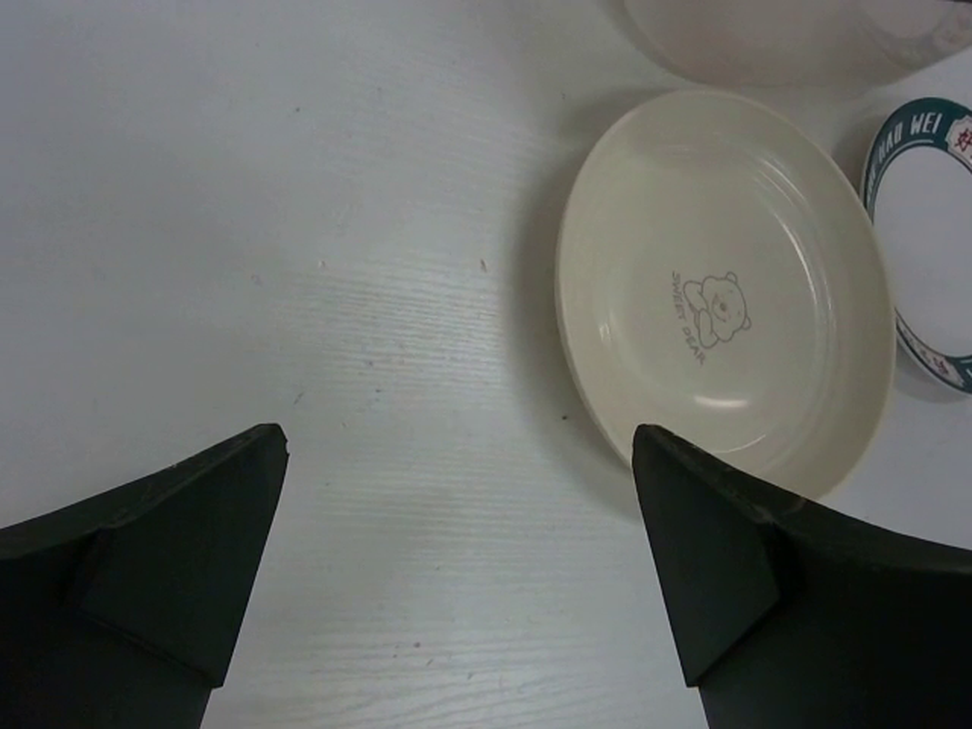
Quick one: lateral offset from the jaws to the cream plate at x=726, y=312? No need to be exact. Don't use digits. Answer: right one hundred twenty-two millimetres
how far forward along the gripper's axis is the cream plate at x=726, y=312 relative to the finger tips
No need to be exact. Don't use digits. Answer: one hundred twenty-three millimetres
